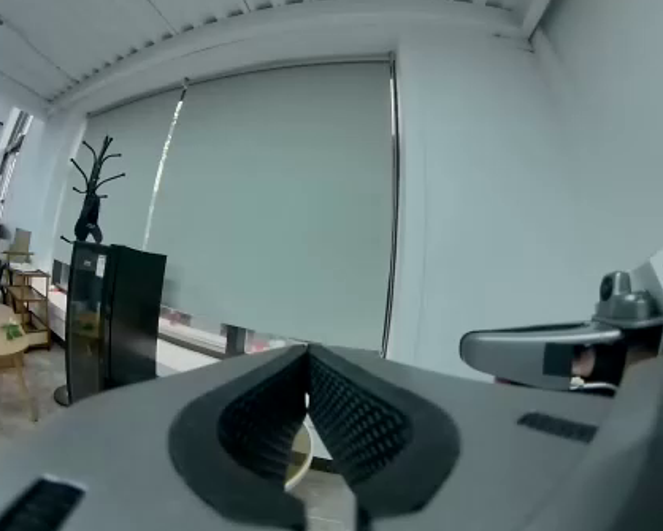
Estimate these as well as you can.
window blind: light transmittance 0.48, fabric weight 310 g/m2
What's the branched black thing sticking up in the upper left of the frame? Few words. a coat rack
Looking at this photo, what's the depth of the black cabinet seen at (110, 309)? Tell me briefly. Around 88.8 centimeters.
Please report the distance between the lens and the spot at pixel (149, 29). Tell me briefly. Close to 109.7 centimeters.
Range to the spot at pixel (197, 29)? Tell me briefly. 120.8 centimeters or so.
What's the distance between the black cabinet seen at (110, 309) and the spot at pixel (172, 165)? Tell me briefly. About 118.8 centimeters.
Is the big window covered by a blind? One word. Yes
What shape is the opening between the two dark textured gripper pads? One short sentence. It's an upside-down V that narrows toward the top.
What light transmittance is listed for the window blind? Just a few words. 0.48 transmittance
